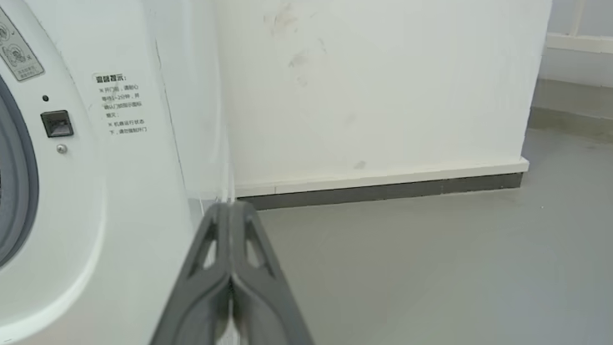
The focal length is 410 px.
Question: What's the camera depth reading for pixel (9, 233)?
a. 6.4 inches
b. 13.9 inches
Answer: b.

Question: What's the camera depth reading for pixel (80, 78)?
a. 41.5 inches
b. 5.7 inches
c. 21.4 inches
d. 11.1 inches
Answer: d.

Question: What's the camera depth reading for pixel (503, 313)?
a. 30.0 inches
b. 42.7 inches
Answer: a.

